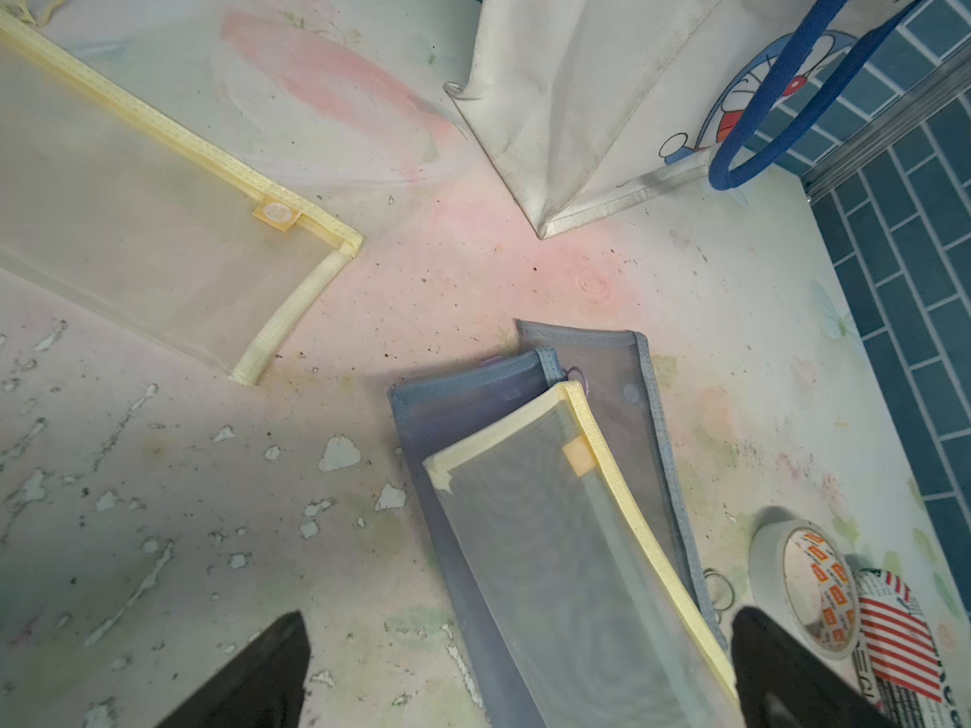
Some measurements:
Which direction would be a mistaken instruction for sliding from the tape roll over to the grey pouch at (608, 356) in this image, left or right?
(1) right (2) left
-> (1)
Suppose the wrist-camera picture is spun 180 degrees. Of the grey pouch or the tape roll, which ends up closer to the image's top?
(1) the tape roll (2) the grey pouch
-> (1)
If the image's left-right axis were kept as is, which side of the tape roll would the grey pouch be on: right or left?
(1) left (2) right
-> (1)
If the picture were mirrored top-to-bottom, would the grey pouch then sit nearer the bottom edge than the tape roll?
(1) no (2) yes
-> (2)
